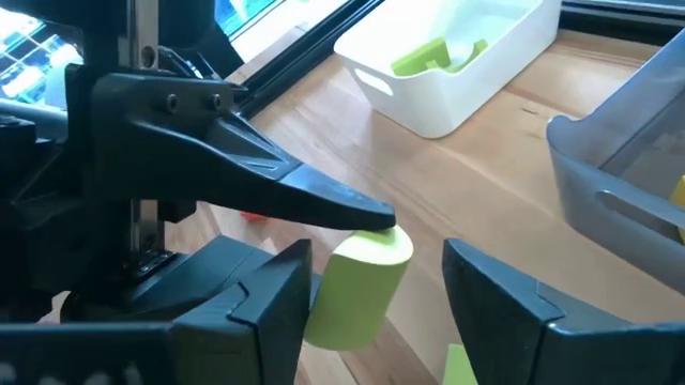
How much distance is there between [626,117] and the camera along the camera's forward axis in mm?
238

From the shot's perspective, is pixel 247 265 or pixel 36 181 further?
pixel 247 265

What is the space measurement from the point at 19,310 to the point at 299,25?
62.5 centimetres

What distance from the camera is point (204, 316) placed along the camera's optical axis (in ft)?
0.199

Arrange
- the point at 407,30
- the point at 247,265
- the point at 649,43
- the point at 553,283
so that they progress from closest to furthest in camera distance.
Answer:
the point at 247,265, the point at 553,283, the point at 649,43, the point at 407,30

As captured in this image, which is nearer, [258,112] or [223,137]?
[223,137]

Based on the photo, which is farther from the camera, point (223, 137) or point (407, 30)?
point (407, 30)

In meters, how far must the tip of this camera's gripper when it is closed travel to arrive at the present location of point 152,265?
0.082

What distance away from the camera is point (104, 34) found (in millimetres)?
96

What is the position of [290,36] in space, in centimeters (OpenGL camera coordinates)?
(-10.4, 27.8, -61.4)

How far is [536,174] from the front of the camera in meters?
0.272

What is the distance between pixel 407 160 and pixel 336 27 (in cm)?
31.9

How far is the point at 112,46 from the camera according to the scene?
9.8 centimetres

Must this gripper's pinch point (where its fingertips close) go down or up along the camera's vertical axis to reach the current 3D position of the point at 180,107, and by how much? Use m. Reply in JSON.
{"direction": "up", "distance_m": 0.044}

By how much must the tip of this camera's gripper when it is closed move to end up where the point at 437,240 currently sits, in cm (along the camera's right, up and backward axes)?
(5.9, -1.8, -16.6)

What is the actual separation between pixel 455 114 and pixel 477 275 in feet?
0.869

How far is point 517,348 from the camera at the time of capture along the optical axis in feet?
0.223

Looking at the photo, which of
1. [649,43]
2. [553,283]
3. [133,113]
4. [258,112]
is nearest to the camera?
[133,113]

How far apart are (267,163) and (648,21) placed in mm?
357

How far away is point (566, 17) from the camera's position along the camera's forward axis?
34.6 cm

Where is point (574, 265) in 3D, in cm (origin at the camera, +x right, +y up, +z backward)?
(14.6, -4.7, -22.4)

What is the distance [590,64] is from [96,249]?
0.387 meters

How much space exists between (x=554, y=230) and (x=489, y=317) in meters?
0.199

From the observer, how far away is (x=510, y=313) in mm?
70

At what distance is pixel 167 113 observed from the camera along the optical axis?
0.096 m

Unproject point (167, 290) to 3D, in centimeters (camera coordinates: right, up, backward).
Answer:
(-6.1, -3.2, -11.5)

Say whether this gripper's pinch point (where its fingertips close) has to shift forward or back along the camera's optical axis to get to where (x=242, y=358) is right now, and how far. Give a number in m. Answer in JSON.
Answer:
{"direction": "back", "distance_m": 0.057}
